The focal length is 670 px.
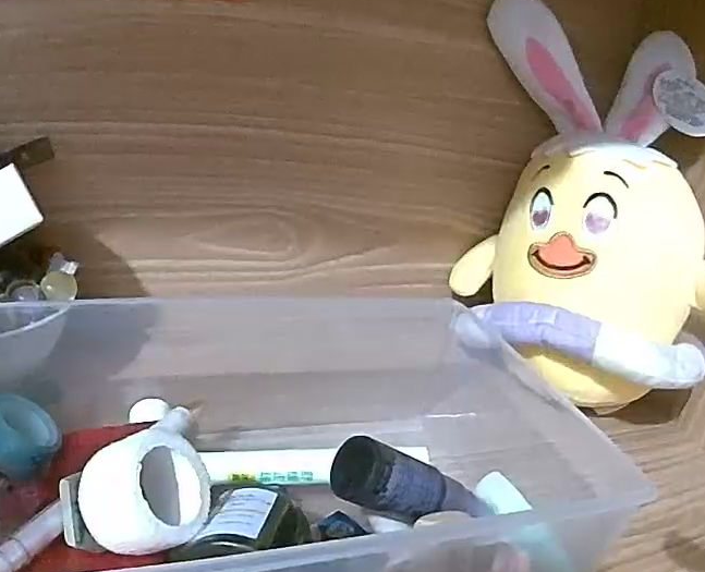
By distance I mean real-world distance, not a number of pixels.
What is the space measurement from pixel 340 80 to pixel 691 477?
0.341 m

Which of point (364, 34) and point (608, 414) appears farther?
point (608, 414)

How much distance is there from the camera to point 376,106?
0.435 m

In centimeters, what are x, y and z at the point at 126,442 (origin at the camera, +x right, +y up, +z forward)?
(-6.9, -4.8, 19.3)

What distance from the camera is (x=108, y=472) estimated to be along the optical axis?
185 mm

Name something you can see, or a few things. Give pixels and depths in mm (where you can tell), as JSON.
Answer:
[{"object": "yellow chick plush", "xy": [604, 259], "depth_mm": 391}, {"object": "clear box", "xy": [571, 412]}]

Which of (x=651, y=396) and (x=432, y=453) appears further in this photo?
(x=651, y=396)

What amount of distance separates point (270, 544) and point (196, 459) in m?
0.039

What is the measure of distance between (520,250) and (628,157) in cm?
9.8

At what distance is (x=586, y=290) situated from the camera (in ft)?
1.291

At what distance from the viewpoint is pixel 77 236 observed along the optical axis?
0.381m

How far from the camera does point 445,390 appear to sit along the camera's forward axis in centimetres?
36.5

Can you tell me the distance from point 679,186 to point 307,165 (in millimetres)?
245

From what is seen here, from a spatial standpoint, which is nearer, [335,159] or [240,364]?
[240,364]

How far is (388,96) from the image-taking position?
435 mm

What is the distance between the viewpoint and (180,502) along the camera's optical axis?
0.205m

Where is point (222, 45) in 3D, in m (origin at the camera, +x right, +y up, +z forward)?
(-0.069, 0.145, 0.376)

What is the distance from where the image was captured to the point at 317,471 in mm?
284
